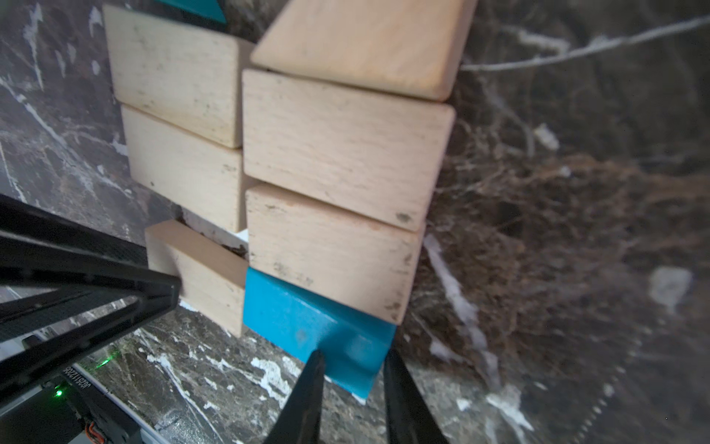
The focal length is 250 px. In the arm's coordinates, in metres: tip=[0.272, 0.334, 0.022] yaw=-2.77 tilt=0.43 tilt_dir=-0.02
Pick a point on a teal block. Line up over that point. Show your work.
Teal block: pixel (306, 319)
Spot straight below the gripper: (353, 365)
Gap right in the image ≈ -0.017 m
Gap up in the image ≈ 0.018 m
Image right, in the arm's axes = (cos(yaw), sin(yaw)) = (cos(-2.77), sin(-2.77)) = (-0.932, -0.363)
Image up, in the arm's axes = (-sin(yaw), cos(yaw)) = (0.363, -0.932)
Move = gap right × image right + gap up × image up = -0.017 × (-0.932, -0.363) + 0.018 × (0.363, -0.932) = (0.022, -0.011) m
Goal = tip + move = (0.272, 0.334) + (0.022, -0.011) = (0.294, 0.323) m
Distance to move = √(0.022² + (-0.011)²) = 0.025 m
Lined up before the move (within 0.02 m)? 0.025 ≥ 0.02, so no
